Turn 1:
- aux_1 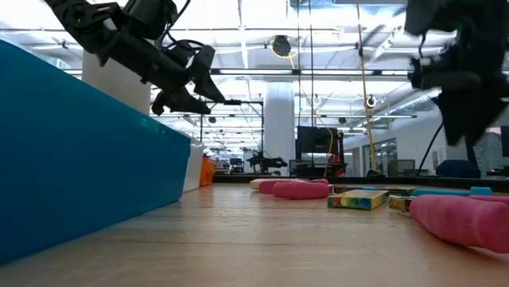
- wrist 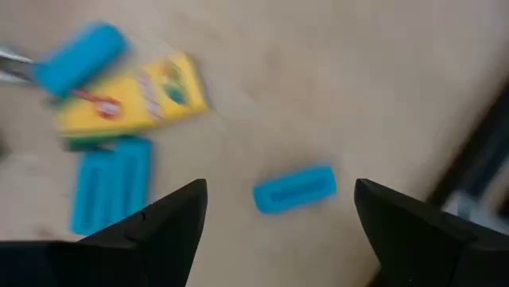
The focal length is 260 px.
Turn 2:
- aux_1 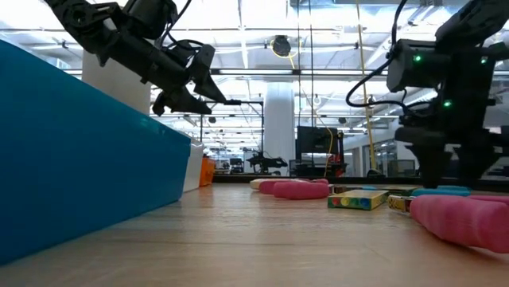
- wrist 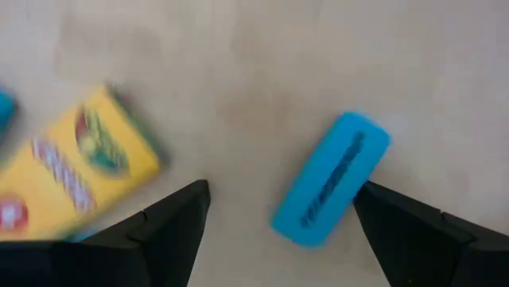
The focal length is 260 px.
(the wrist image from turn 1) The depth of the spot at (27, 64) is 17 cm.
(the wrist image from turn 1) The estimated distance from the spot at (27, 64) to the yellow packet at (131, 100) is 7 cm.
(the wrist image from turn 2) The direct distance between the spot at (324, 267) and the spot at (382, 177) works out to 5 cm.
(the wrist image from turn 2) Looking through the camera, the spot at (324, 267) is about 11 cm away.
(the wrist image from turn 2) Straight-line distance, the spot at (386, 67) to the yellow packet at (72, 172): 13 cm.
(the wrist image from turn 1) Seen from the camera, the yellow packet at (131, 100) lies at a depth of 17 cm.
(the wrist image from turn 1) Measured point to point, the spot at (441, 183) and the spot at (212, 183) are 17 cm apart.
